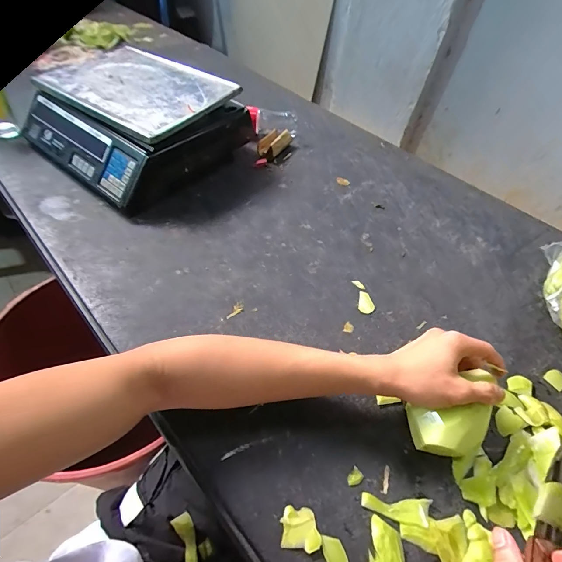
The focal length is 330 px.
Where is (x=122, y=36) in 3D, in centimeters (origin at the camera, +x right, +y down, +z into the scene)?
(-51.2, -78.7, 105.7)

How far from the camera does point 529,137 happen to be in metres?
1.16

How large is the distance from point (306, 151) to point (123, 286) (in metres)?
0.49

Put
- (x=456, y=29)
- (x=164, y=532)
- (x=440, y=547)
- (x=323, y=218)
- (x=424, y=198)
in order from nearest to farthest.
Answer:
(x=440, y=547) < (x=164, y=532) < (x=323, y=218) < (x=424, y=198) < (x=456, y=29)

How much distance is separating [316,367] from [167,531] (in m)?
0.29

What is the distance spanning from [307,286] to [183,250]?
8.16 inches

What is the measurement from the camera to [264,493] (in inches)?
12.91

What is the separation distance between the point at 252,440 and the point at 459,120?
1372mm

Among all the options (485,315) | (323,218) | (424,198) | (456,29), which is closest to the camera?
(485,315)

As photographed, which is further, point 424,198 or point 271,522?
point 424,198

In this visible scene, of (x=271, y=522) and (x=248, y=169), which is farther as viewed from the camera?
(x=248, y=169)

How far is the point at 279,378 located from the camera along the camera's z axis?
326 millimetres

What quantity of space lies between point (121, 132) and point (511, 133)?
1.30 m

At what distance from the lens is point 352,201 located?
0.65 meters

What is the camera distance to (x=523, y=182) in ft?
3.92

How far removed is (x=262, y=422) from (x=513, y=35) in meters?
1.43

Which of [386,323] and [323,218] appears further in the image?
[323,218]

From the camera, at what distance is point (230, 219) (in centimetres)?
57.4

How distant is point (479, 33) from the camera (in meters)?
1.09

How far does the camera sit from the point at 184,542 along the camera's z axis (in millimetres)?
404

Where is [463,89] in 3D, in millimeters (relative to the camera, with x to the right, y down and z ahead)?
(662, -695, 1189)

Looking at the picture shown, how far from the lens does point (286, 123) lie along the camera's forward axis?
761 millimetres

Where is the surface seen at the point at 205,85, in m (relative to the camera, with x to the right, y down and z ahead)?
(-0.143, -0.370, 0.619)
